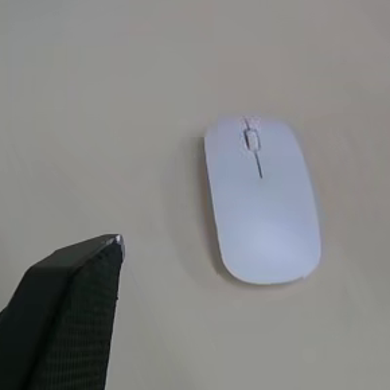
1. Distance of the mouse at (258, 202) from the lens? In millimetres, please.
I'd estimate 279 mm.
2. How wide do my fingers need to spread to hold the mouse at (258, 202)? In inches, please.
Probably around 2.2 in.
